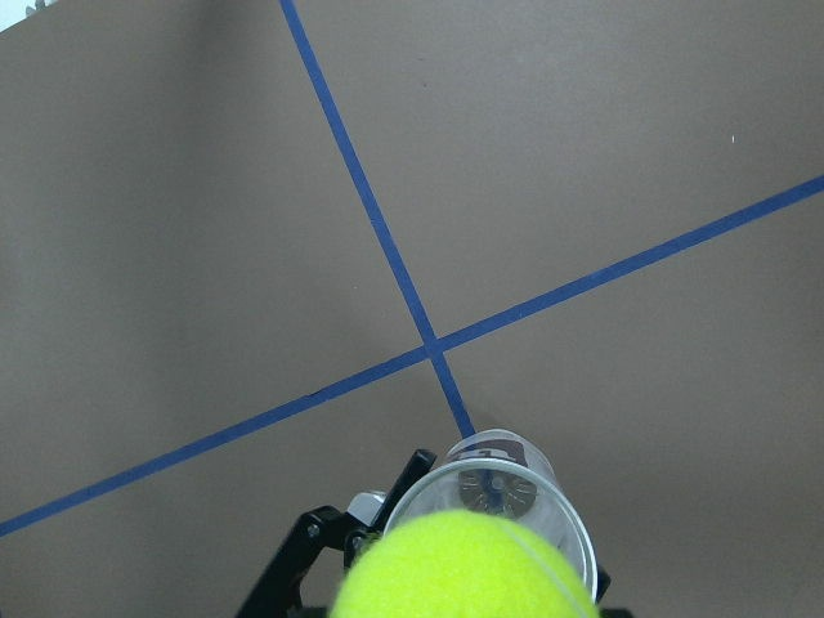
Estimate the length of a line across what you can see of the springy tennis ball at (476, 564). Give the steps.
True size ≈ 5.5 cm
Edge pixels: (354, 564), (568, 564)
Size in pixels = 568 − 354 = 214 px
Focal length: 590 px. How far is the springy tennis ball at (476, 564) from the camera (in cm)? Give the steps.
Distance = focal length × true size / size in pixels = 590 × 5.5 / 214 = 15.2 cm
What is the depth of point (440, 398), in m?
0.424
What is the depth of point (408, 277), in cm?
43.6
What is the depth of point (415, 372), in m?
0.429
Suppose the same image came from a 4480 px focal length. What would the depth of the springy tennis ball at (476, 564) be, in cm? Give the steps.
Distance = focal length × true size / size in pixels = 4480 × 5.5 / 214 = 115.1 cm
